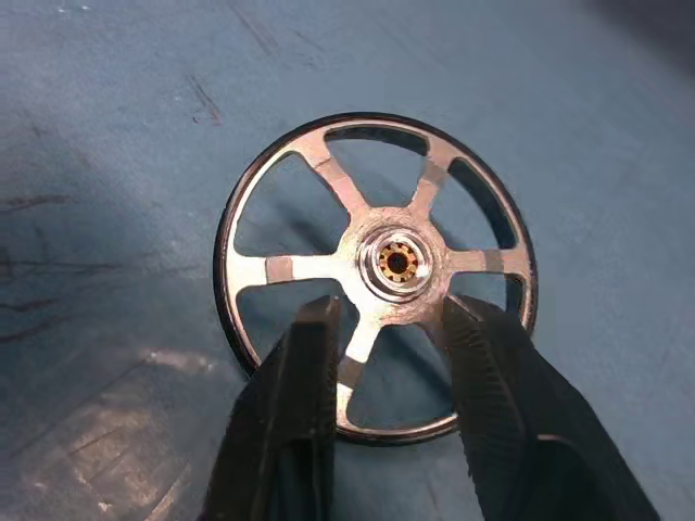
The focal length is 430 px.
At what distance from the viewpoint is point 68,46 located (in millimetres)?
146

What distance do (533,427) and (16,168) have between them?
14.3cm

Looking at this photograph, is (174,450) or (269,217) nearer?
(174,450)

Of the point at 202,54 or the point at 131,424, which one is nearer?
the point at 131,424

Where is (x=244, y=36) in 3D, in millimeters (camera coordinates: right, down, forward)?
(-42, -95, 177)

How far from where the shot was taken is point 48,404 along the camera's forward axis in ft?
0.314

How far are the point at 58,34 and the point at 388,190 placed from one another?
0.129m

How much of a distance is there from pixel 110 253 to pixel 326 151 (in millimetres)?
65

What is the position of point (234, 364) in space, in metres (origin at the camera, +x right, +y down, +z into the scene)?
(-0.029, 0.026, 0.112)

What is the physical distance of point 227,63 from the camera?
166mm

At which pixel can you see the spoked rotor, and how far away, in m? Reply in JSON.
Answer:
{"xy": [375, 277], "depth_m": 0.101}

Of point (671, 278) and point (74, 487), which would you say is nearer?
point (74, 487)

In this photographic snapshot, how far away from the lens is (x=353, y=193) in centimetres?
10.7

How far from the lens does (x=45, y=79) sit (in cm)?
13.7

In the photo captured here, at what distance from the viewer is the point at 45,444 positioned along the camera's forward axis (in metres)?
0.092

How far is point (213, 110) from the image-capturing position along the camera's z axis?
0.500 feet

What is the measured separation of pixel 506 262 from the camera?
0.110 metres

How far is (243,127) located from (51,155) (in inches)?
2.38
